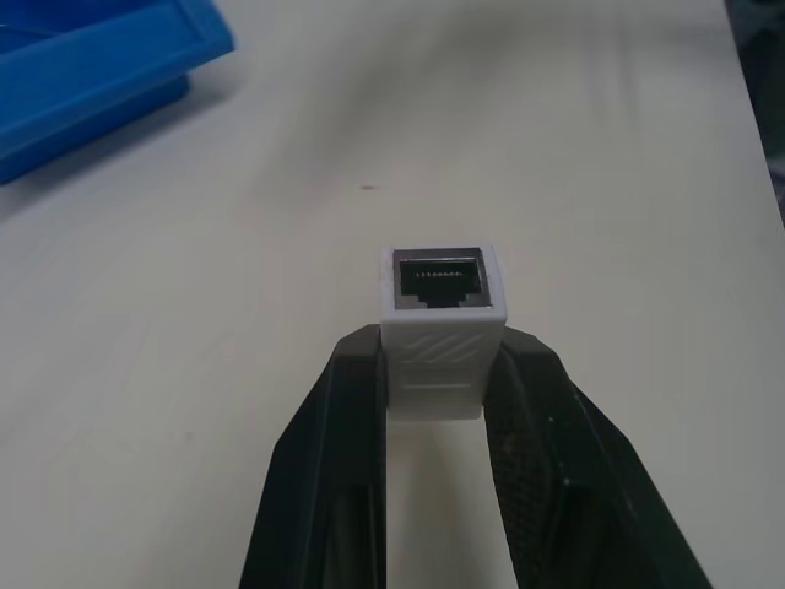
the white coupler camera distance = 0.08 m
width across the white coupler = 0.02 m
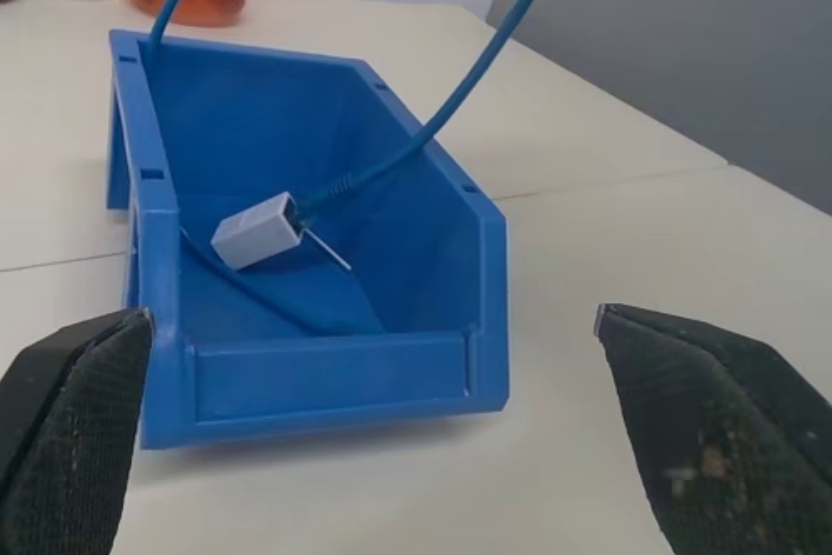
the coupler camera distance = 0.28 m
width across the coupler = 0.02 m
